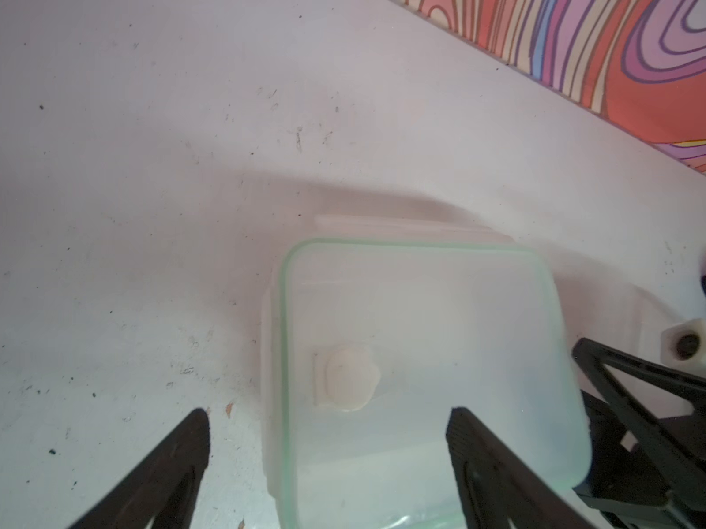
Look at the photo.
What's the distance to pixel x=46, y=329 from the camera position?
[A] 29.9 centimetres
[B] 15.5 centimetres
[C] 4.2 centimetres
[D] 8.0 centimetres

[B]

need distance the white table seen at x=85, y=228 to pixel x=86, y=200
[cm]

1.8 centimetres

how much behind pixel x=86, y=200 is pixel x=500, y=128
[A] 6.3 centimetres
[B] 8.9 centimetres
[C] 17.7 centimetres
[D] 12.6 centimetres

[C]

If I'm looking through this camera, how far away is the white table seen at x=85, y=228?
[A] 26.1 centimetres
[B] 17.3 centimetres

[B]

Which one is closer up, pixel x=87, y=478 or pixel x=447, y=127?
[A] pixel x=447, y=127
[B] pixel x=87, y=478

[B]

